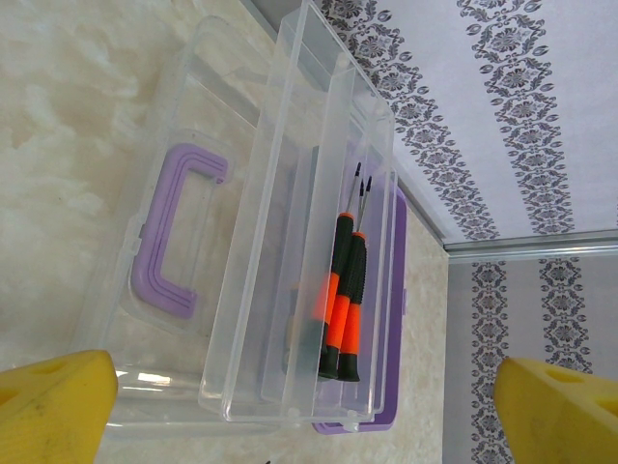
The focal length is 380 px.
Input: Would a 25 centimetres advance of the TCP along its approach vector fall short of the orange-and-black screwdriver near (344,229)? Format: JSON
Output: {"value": false}
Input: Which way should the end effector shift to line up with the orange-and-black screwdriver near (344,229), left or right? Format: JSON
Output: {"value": "right"}
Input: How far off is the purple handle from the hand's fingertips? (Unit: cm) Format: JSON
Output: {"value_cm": 20.1}
